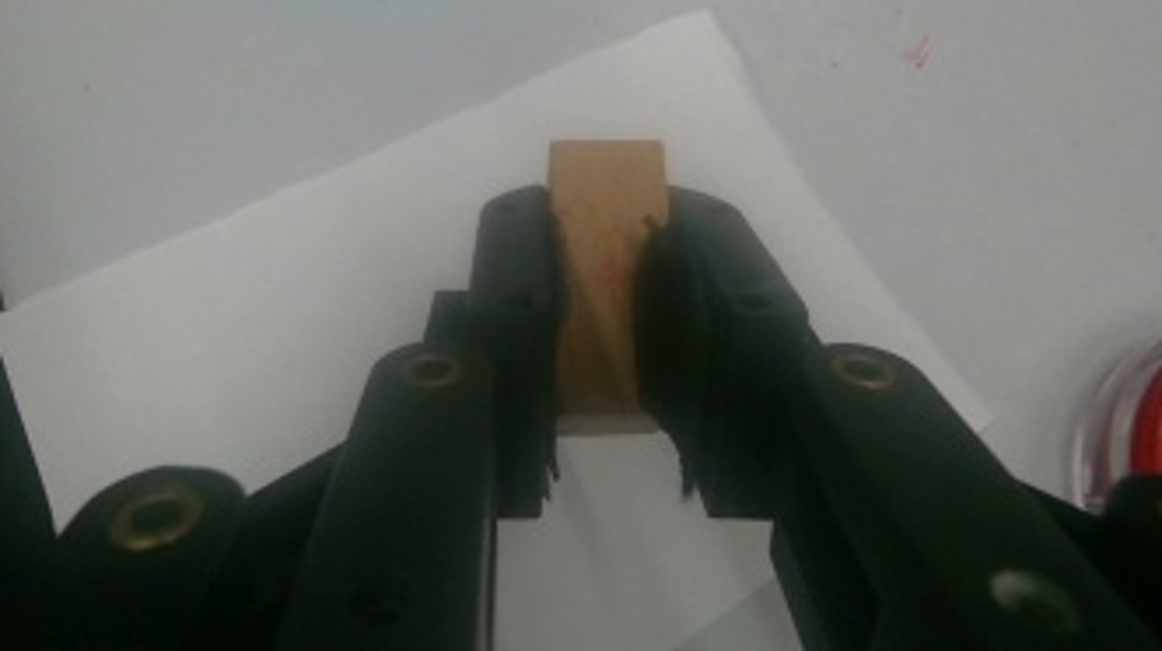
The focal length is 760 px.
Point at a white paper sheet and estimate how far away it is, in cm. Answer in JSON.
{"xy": [190, 362], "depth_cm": 13.1}
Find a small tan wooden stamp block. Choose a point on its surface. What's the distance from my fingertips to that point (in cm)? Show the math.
Where the fingertips would meet: at (601, 275), depth ≈ 11.2 cm
Small tan wooden stamp block: at (607, 173), depth ≈ 10.5 cm
Ahead = object depth − fingertip depth = 10.5 − 11.2 = -0.7 cm
Right of the fingertips ≈ 0.0 cm
Down from the fingertips ≈ -1.4 cm
Total distance = √(ahead² + right² + down²) = √((-0.7)² + 0.0² + (-1.4)²) = 1.6 cm
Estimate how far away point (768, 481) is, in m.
0.077
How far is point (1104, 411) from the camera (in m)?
0.136
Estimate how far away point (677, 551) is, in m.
0.125
